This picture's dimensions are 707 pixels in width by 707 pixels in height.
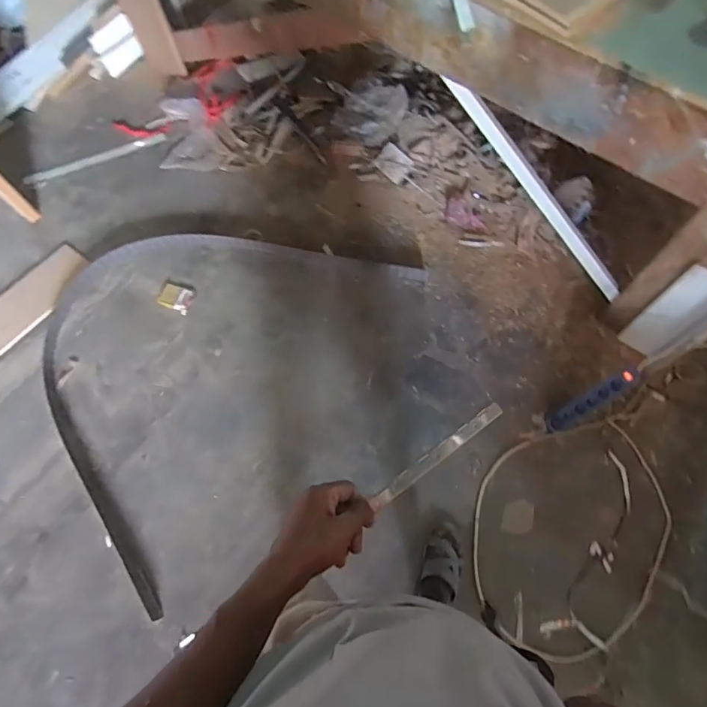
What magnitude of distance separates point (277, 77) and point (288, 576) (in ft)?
7.105

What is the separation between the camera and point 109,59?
2.190 meters

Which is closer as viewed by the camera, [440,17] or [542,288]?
[440,17]

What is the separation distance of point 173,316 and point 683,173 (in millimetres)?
1562

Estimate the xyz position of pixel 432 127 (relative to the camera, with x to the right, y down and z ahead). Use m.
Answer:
(0.319, -0.891, 1.848)

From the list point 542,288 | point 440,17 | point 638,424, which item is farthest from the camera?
point 542,288

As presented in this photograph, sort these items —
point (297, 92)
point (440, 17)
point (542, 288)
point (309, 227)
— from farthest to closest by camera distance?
point (297, 92)
point (309, 227)
point (542, 288)
point (440, 17)

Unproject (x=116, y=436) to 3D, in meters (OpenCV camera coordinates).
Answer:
(-0.744, 0.268, 1.557)

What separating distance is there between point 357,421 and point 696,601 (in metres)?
1.116

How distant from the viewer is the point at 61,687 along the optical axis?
127.0 cm

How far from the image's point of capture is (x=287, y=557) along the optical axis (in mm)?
435

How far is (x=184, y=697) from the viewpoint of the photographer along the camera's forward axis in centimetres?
37.5

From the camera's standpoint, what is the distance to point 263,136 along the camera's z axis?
6.546 ft

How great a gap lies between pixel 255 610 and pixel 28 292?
69.34 inches

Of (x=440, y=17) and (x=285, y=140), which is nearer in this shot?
(x=440, y=17)

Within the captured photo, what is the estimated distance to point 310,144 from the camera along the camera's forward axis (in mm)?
1969

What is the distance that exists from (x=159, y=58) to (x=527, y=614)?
2.570m

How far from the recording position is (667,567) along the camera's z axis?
1267 millimetres

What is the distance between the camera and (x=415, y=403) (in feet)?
4.939

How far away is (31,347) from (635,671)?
6.896 ft

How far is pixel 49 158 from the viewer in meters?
2.187

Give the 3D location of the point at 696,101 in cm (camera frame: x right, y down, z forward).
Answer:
(69.7, -51.0, 89.7)

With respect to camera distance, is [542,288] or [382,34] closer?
[382,34]
